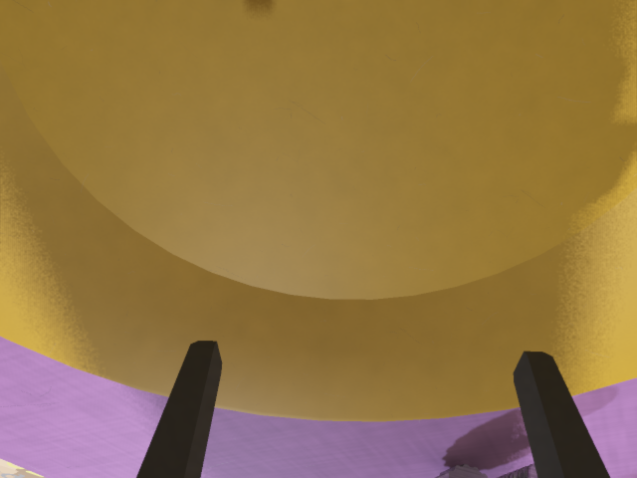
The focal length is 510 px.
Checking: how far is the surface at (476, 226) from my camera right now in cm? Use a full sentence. The camera is separated from the surface at (476, 226) by 12.8 centimetres.
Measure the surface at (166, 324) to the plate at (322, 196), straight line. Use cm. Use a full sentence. The distance of the surface at (166, 324) from the plate at (322, 196) is about 6.6 centimetres.
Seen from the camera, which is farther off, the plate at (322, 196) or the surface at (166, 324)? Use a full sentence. As for the plate at (322, 196) and the surface at (166, 324), the farther away is the surface at (166, 324).
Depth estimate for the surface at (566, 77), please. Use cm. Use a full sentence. From the lens, the surface at (566, 77) is about 9.8 centimetres away.
